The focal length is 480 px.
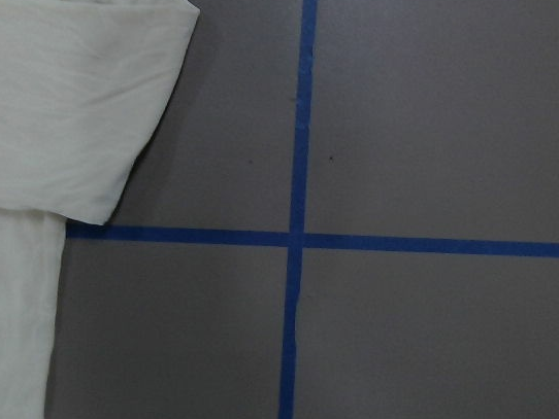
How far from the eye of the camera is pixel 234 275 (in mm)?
321

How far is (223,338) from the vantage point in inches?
12.62

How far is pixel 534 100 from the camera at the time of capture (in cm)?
32.5

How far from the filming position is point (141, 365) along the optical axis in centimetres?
31.9

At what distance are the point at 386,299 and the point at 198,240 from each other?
133 mm

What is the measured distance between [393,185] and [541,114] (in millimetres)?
115

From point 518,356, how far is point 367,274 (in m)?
0.118

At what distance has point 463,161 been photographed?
324 mm

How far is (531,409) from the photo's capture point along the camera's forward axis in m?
0.324

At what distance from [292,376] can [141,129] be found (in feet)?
0.632

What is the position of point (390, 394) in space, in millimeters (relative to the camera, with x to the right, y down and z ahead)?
(75, 126, 322)

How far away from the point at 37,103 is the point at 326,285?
8.93 inches

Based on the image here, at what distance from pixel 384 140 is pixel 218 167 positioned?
114mm

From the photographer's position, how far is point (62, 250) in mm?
317

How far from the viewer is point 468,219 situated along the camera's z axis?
0.324m

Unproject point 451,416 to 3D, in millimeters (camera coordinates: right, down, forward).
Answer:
(117, 141, 323)

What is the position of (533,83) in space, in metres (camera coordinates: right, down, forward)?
(0.176, -0.087, 0.325)

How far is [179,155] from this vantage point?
321mm
